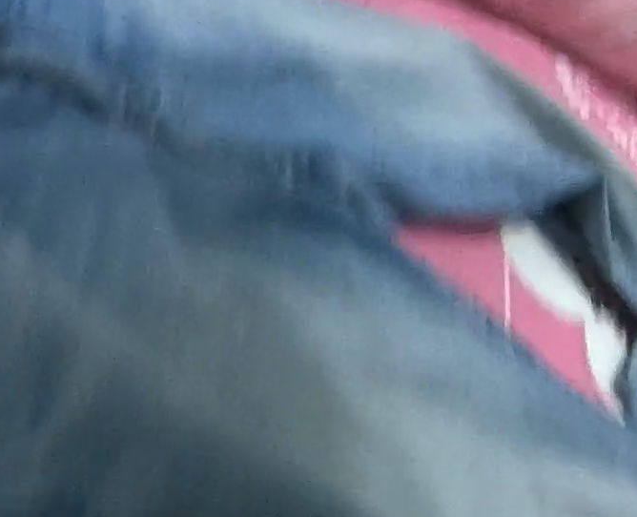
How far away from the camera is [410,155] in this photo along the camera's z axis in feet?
1.13

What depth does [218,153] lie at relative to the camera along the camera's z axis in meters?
0.27

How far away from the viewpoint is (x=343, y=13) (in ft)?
1.23

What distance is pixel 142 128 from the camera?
25.9 cm

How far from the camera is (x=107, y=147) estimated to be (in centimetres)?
24.4

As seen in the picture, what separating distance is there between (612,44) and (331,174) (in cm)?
39.3

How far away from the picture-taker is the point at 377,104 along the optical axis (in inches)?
13.67

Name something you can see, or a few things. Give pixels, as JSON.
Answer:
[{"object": "jeans", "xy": [110, 252]}]

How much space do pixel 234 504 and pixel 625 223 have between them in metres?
0.31

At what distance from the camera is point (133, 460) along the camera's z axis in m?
0.18

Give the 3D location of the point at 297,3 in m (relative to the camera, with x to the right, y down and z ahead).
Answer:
(-0.008, -0.134, 0.358)

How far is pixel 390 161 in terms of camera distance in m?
0.33

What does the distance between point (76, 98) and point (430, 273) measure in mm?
155

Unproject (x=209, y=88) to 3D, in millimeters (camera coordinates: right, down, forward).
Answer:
(-44, -72, 292)
